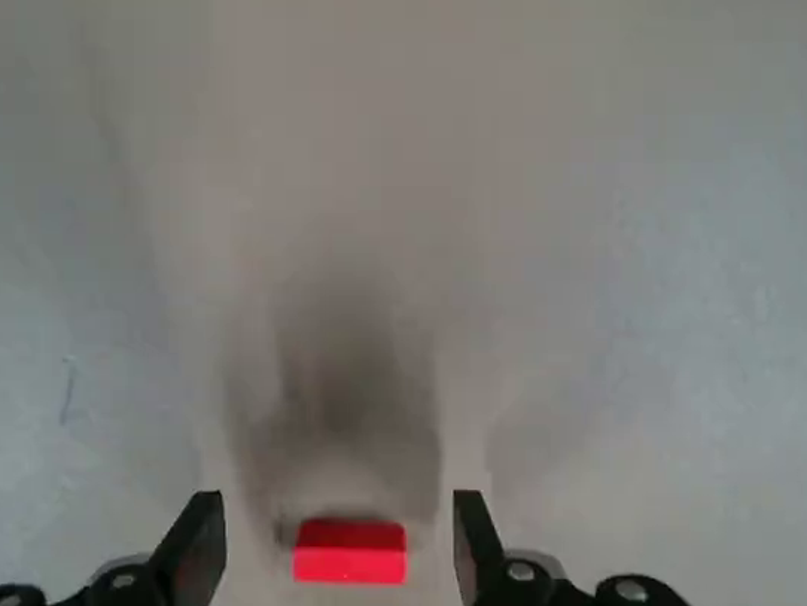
**Question:** Gripper aimed at the small red flat block @ (350, 551), within 3 cm? Answer yes or no.
**Answer:** yes

